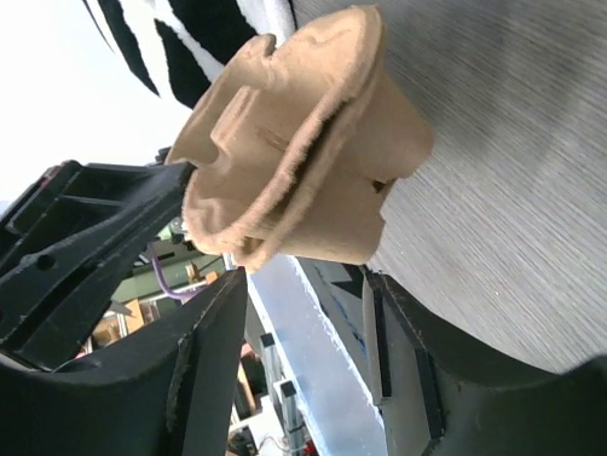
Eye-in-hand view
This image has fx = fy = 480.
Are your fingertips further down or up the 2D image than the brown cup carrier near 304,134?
down
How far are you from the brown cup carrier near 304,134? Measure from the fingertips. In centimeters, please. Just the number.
4.5
